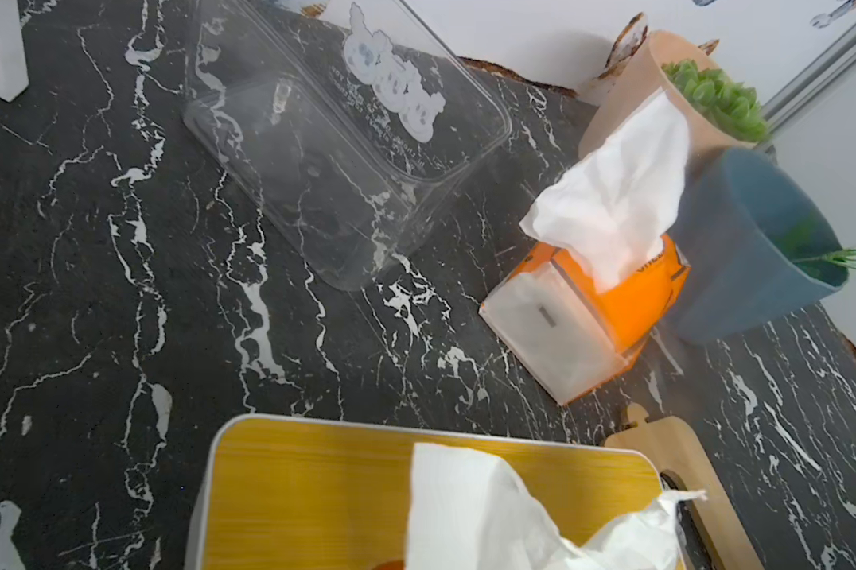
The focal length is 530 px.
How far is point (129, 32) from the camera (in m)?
0.37
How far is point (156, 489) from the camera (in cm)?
24.7
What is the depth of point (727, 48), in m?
0.66
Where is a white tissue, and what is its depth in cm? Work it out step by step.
Position in the image: (605, 214)
Opposite edges: (588, 155), (660, 236)
Apparent span = √((660 - 588)² + (236 - 155)²) = 108 px
Real span ≈ 7.1 cm
Depth = focal length · real span / apparent span = 530 · 7.1 / 108 = 34.8 cm
